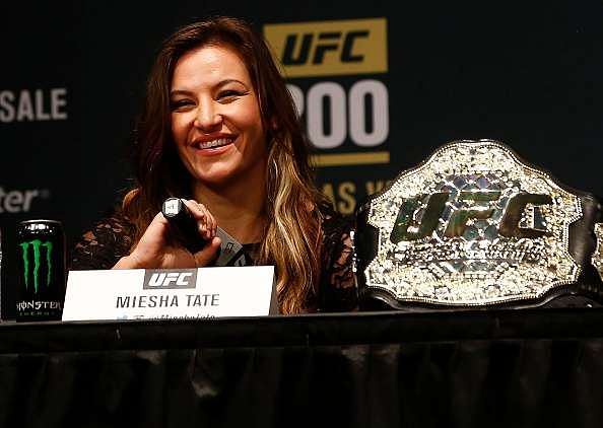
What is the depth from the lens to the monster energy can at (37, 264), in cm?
568.2
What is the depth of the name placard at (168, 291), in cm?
556.6
